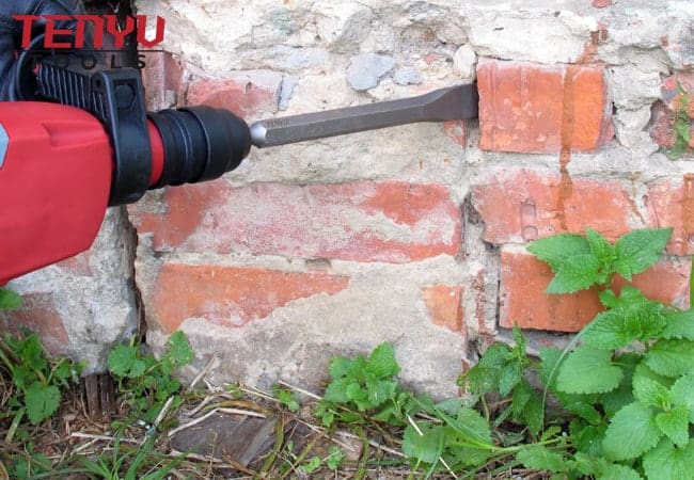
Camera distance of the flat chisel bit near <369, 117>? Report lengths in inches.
about 40.3 in
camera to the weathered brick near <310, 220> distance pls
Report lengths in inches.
about 44.2 in
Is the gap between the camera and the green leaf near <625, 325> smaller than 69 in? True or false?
true
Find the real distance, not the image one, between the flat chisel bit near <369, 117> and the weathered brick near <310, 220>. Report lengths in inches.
about 5.0 in
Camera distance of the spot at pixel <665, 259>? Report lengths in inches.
about 42.0 in
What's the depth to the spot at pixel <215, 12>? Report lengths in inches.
about 42.4 in
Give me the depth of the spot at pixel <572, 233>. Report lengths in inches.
about 42.3 in
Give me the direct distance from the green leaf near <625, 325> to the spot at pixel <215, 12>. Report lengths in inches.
about 14.9 in
